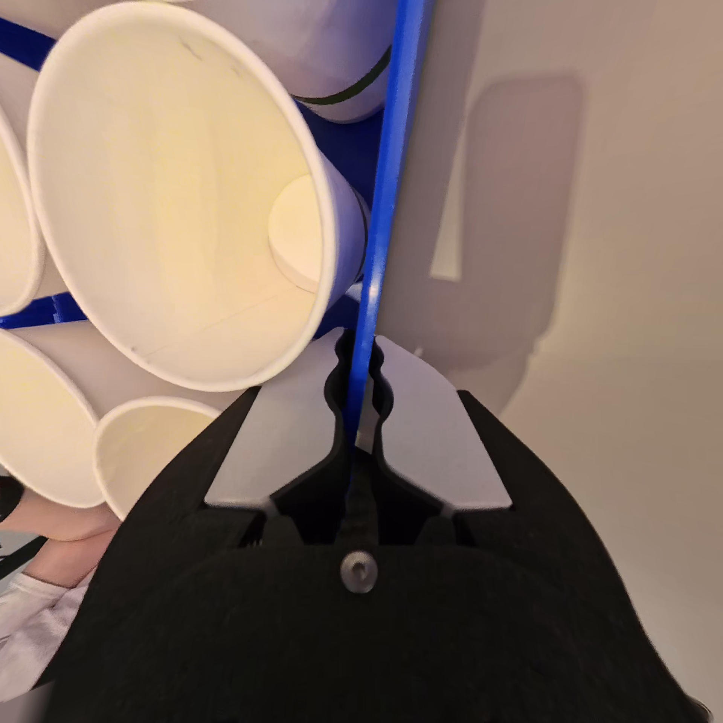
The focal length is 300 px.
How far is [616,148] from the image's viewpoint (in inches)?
5.04

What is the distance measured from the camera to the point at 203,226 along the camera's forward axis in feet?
0.360

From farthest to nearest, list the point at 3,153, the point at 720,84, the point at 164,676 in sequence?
the point at 720,84 > the point at 3,153 > the point at 164,676

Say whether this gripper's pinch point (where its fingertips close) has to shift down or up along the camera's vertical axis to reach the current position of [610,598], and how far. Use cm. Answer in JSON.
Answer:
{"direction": "down", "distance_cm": 4.9}

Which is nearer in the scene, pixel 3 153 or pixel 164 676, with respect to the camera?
pixel 164 676

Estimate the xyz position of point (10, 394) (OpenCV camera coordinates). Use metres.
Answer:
(-0.142, 0.013, 0.123)

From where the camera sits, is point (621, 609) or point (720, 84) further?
point (720, 84)

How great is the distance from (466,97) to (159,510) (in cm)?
19.5

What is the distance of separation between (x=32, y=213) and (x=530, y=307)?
20.1 centimetres

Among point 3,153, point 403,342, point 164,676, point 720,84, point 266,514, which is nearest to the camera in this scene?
point 164,676

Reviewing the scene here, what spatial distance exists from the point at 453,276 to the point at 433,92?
3.44 inches

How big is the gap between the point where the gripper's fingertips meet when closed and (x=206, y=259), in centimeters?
7.1

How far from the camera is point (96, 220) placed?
0.086 meters

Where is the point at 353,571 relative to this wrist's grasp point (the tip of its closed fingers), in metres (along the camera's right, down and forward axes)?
(-0.001, 0.045, -0.092)

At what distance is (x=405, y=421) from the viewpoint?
82 millimetres

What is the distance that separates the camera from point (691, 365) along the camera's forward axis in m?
0.144

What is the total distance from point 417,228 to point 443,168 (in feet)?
0.099

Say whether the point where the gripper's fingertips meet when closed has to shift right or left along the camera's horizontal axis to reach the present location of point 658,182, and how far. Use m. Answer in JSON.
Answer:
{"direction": "right", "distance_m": 0.124}

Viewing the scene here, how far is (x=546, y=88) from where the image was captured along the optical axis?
0.130m

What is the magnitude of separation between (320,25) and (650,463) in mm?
240

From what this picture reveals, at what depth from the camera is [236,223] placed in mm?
123

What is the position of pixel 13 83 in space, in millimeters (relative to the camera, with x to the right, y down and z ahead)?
(-100, -80, 88)

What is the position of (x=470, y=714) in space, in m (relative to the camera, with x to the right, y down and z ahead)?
(0.013, 0.042, 0.036)

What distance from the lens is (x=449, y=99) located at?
14.5 cm

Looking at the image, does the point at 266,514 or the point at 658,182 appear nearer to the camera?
the point at 266,514

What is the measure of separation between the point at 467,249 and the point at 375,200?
0.105 metres

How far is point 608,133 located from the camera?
0.127 meters
